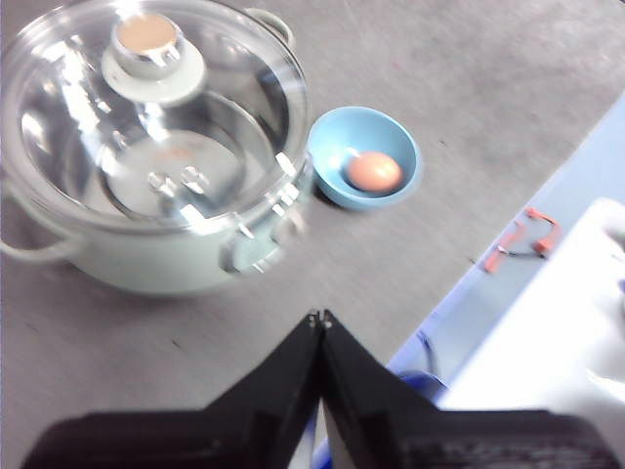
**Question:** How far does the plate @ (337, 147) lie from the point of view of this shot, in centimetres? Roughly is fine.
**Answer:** 50 cm

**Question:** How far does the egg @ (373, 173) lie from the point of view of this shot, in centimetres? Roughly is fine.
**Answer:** 47 cm

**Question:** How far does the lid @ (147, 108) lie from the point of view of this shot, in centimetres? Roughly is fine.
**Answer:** 33 cm

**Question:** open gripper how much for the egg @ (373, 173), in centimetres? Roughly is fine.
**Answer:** 6 cm

